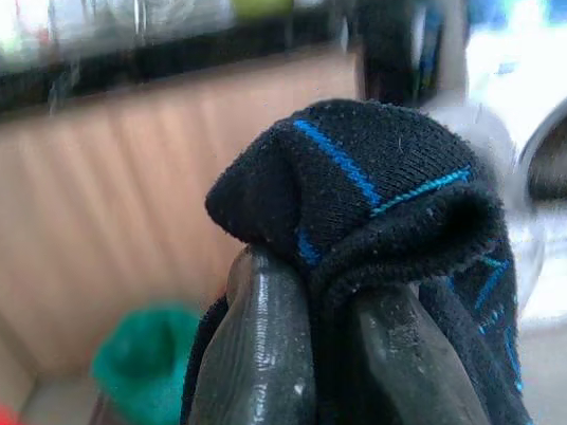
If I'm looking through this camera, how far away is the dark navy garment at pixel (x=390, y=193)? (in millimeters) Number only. 72
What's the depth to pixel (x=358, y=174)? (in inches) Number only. 2.9
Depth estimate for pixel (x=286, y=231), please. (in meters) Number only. 0.080
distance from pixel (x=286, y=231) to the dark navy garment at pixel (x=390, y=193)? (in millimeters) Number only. 20
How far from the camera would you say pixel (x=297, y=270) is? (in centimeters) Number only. 7.5
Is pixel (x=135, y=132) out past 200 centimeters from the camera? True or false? false
